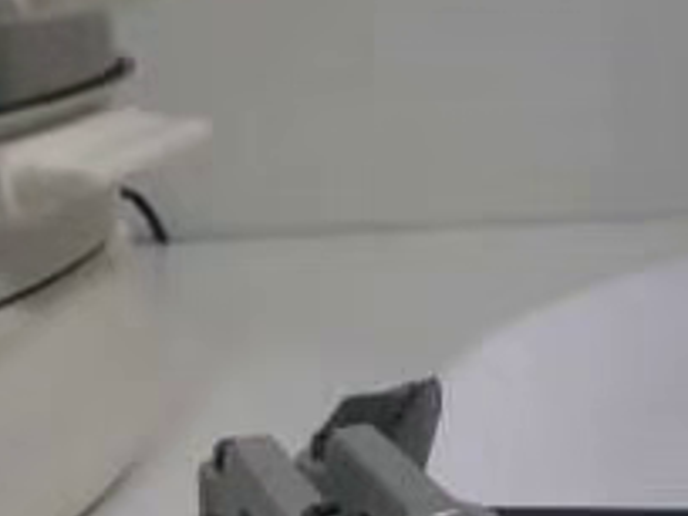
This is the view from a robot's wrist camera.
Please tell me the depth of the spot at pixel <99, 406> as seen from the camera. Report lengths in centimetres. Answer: The depth is 42.1 centimetres.
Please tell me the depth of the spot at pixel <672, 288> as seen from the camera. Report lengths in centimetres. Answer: The depth is 48.0 centimetres.
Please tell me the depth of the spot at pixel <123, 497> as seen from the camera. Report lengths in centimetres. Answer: The depth is 44.8 centimetres.
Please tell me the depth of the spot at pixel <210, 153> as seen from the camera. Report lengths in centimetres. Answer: The depth is 73.7 centimetres.
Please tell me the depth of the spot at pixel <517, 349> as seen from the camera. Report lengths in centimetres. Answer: The depth is 44.4 centimetres.
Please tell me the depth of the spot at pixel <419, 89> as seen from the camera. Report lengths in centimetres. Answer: The depth is 68.5 centimetres.
